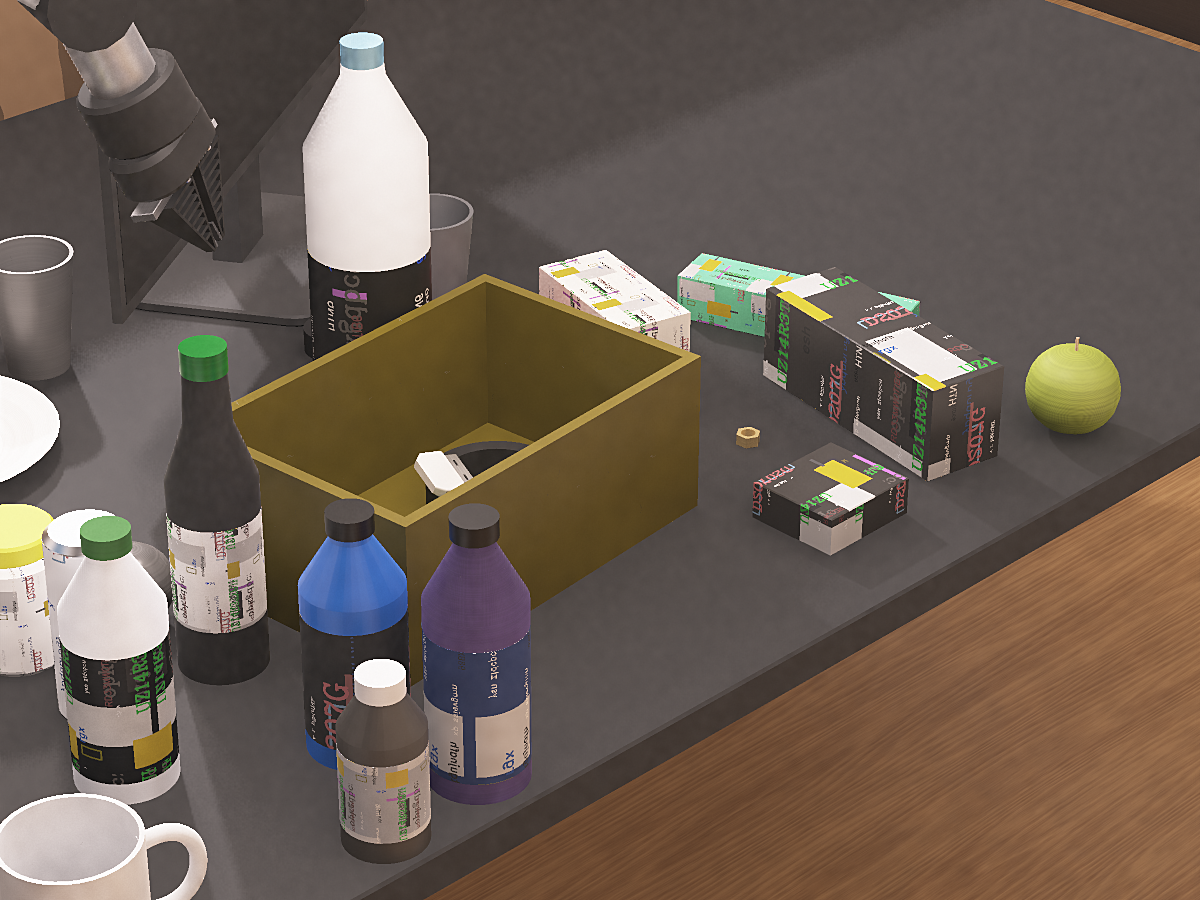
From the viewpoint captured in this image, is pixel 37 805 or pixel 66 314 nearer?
pixel 37 805

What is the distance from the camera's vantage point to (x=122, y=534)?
5.831ft

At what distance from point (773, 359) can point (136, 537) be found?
0.511 meters

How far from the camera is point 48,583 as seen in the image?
186.9cm

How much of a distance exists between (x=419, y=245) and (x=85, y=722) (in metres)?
0.483

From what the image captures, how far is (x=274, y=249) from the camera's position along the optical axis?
249.3 centimetres

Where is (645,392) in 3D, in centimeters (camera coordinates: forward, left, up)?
(205.7, -3.1, 3.9)

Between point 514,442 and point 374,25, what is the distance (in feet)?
2.918

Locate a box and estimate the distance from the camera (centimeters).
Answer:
(830, 498), 210.6 centimeters

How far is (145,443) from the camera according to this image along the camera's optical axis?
7.317 ft

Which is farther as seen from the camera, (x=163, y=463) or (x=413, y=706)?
(x=163, y=463)

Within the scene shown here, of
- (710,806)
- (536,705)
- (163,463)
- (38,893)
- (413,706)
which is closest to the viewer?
(38,893)

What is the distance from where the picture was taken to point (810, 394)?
2279mm

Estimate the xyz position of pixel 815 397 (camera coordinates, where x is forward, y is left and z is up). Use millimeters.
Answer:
(2274, -162, 39)

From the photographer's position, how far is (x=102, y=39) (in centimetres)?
192.4

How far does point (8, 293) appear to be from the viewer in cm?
227.1

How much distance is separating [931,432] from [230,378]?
543 millimetres

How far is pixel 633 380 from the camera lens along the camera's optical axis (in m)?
2.136
